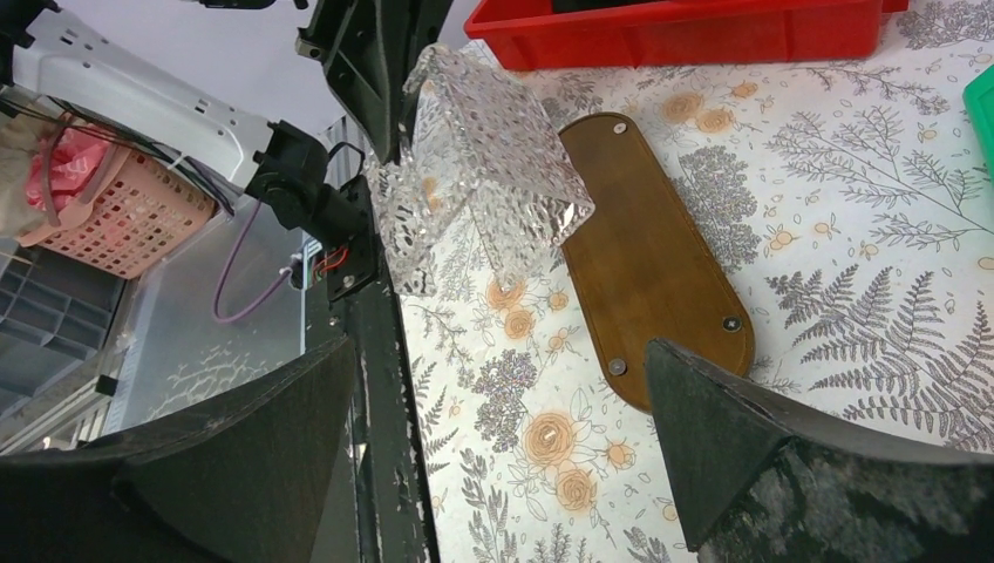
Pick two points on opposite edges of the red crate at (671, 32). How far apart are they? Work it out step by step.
Physical size ≈ 40.6 cm
Edge pixels: (468, 35), (878, 35)
Apparent size = 878 - 468 = 410 px
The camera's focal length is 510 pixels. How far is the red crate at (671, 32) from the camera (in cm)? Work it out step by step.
Distance = focal length · physical size / apparent size = 510 · 40.6 / 410 = 50.5 cm
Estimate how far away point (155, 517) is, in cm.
6.5
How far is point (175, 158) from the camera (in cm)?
80.4
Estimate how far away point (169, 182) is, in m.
0.834
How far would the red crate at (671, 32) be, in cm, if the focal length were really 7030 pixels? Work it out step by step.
Distance = focal length · physical size / apparent size = 7030 · 40.6 / 410 = 696.1 cm
